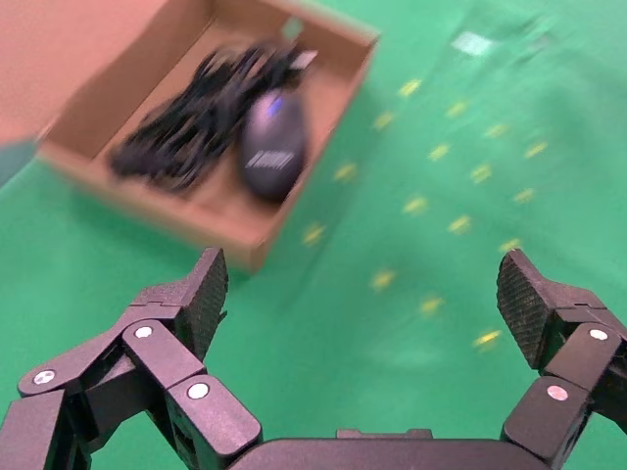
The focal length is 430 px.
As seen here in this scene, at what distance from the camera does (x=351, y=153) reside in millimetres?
383

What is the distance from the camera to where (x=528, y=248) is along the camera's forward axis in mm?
348

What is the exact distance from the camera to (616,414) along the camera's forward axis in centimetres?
9.7

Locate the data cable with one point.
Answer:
(185, 137)

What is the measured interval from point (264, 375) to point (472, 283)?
0.573 feet

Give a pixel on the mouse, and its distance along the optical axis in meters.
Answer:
(271, 145), 0.333 meters

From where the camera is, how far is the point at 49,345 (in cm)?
29.7

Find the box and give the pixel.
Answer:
(215, 211)

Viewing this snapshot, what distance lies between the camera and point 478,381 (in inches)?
11.71

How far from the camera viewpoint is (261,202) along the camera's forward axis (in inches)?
13.82

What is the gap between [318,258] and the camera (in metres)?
0.335

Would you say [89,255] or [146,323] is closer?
[146,323]

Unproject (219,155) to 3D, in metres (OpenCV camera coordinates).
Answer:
(-0.078, -0.067, 0.362)

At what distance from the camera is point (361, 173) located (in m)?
0.373

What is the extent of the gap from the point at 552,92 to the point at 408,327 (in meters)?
0.306

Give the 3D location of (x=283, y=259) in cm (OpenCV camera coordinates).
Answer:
(-2.3, 1.9, 33.3)

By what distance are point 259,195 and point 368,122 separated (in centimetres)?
13.3

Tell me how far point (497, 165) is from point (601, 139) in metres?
0.122

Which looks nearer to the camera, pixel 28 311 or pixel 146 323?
pixel 146 323
